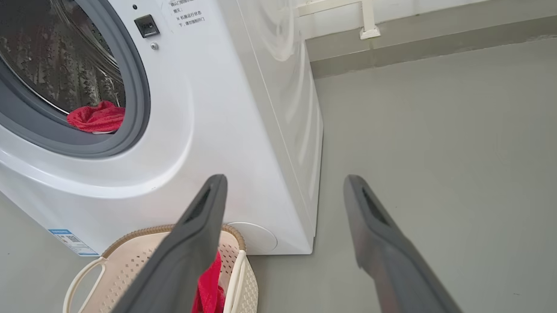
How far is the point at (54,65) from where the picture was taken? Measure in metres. 0.567 metres.
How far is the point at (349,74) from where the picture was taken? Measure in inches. 39.5 inches.
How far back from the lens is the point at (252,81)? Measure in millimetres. 327 millimetres.
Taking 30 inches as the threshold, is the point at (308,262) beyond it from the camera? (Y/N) N.
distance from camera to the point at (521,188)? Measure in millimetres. 524 millimetres.
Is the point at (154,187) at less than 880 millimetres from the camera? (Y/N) Y.
